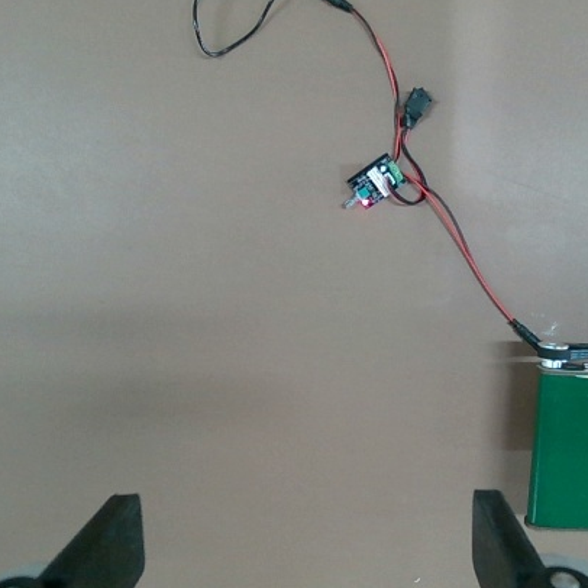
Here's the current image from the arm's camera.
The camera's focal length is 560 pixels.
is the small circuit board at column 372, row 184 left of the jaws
Nope.

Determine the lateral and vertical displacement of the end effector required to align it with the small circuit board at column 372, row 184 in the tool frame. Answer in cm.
3.6 centimetres right / 13.5 centimetres up.

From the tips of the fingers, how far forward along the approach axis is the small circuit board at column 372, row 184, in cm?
40.8 centimetres.

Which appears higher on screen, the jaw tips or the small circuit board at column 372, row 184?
The small circuit board at column 372, row 184.

